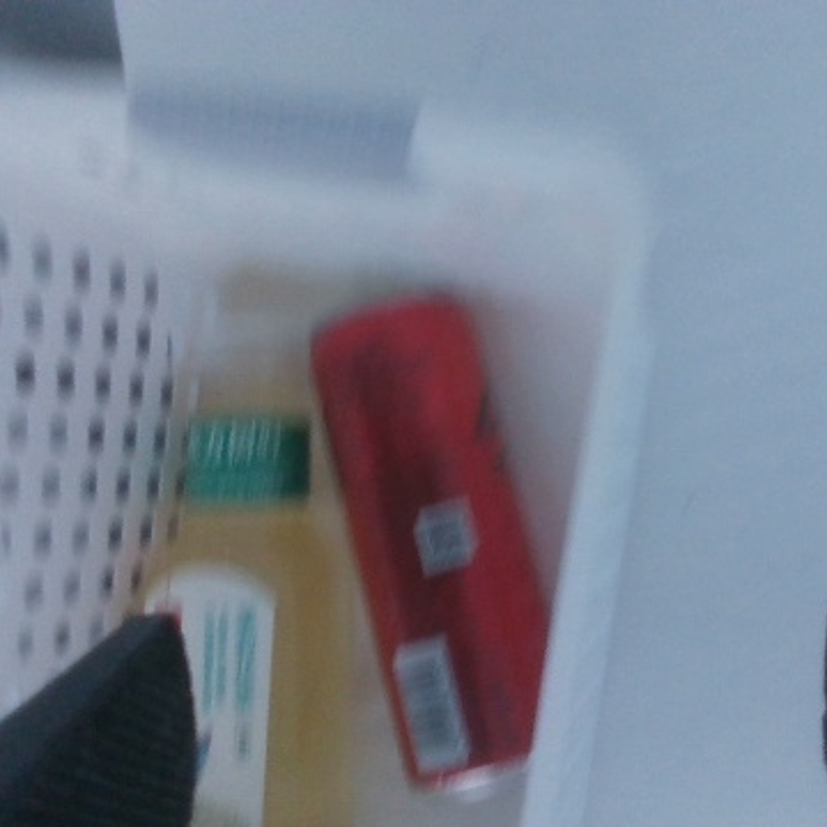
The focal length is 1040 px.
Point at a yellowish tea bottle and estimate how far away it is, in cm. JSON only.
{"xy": [242, 632], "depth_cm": 32.5}
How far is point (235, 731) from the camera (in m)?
0.319
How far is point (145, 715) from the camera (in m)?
0.103
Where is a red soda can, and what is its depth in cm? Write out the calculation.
Position in the image: (437, 540)
Endpoints: (382, 303), (496, 774)
Apparent size = sqrt((496 - 382)**2 + (774 - 303)**2) = 485 px
Actual size ~ 15.2 cm
Distance from the camera = focal length * actual size / apparent size = 1040 * 15.2 / 485 = 32.6 cm
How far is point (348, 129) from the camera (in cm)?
24.7
